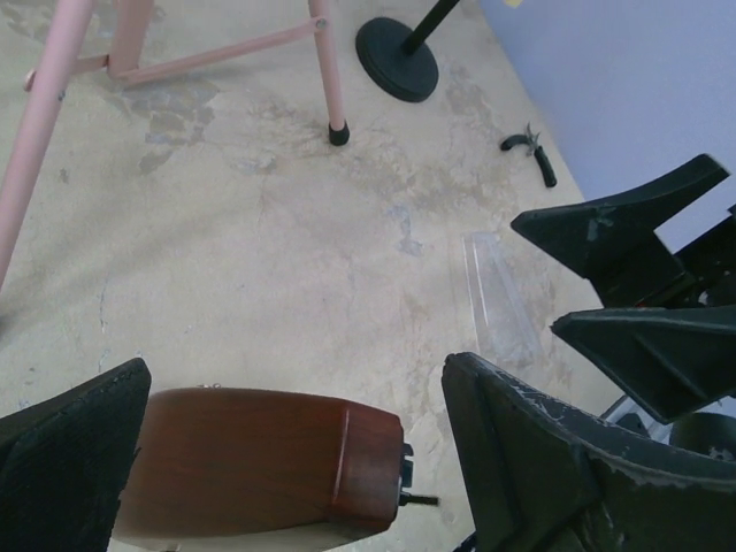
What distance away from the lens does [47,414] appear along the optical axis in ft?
0.299

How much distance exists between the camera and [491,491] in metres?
0.113

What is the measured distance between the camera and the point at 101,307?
311 mm

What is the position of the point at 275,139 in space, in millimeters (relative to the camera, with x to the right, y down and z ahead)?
(-84, -123, 443)

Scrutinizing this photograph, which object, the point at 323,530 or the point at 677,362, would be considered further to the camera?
the point at 677,362

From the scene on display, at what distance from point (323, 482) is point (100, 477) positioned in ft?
0.221

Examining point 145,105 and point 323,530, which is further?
point 145,105

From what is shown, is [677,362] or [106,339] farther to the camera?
[106,339]

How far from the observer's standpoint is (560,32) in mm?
711

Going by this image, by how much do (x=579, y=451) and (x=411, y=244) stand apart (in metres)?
0.414

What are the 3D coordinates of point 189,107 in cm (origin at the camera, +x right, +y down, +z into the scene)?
(-15.0, -14.1, 40.4)

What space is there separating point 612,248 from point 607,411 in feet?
1.026

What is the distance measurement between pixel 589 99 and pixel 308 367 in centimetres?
57.0

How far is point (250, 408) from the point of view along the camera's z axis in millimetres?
187

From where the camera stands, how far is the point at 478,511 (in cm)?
12.1

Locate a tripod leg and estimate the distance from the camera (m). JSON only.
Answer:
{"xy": [24, 161], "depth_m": 0.218}

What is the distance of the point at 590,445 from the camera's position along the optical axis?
81 millimetres

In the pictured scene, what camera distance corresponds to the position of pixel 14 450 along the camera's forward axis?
7.6cm
